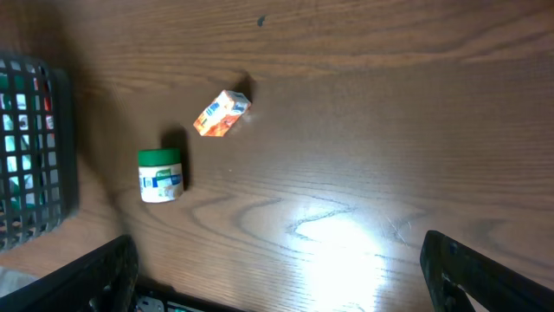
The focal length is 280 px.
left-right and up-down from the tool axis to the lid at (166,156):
Left by 175 mm / down by 118 mm.
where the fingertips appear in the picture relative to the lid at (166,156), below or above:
Below.
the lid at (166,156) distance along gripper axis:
336 mm.
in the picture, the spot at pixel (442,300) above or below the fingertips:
Below.
